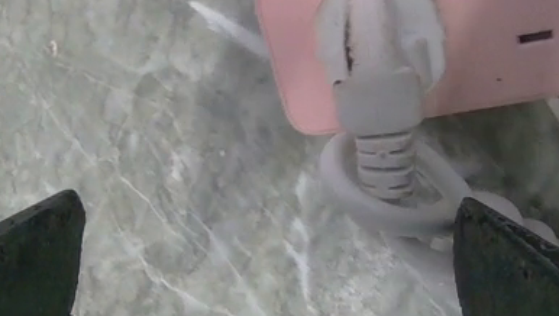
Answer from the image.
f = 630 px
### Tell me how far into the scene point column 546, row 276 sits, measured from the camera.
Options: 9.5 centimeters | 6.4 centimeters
9.5 centimeters

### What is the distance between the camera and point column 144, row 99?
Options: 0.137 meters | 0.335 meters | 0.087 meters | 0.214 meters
0.214 meters

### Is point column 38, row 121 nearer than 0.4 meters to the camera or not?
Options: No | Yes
Yes

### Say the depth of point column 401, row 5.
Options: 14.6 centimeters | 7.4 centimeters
14.6 centimeters

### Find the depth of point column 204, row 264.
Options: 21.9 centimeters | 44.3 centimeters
21.9 centimeters

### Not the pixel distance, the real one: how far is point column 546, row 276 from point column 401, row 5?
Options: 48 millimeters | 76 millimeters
76 millimeters

